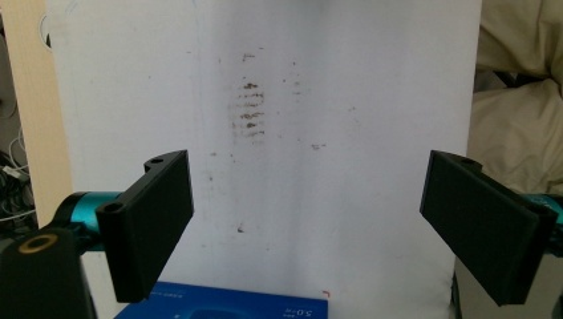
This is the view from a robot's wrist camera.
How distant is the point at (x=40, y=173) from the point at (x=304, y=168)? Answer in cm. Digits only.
39.4
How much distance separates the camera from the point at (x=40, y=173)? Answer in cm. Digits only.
42.5
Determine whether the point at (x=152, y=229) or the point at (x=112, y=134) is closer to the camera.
point at (x=152, y=229)
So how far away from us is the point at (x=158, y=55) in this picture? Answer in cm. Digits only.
34.8
